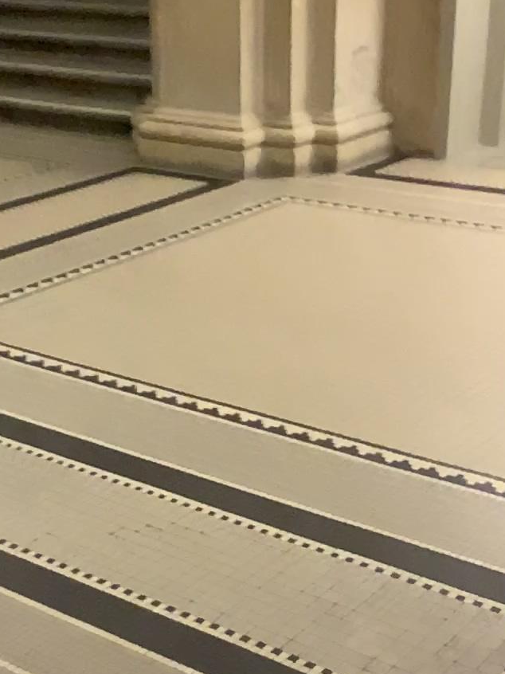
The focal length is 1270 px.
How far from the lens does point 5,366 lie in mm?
4046

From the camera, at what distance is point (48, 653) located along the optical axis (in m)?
2.57

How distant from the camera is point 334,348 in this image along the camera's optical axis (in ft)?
13.6

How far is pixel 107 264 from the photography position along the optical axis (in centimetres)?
476

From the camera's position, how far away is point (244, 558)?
2.93 metres

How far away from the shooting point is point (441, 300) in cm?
448

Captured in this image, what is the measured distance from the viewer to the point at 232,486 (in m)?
3.30

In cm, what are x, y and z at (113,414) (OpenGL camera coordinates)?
(-41, -23, -374)

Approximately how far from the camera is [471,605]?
2695 millimetres

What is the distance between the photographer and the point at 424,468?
11.1ft
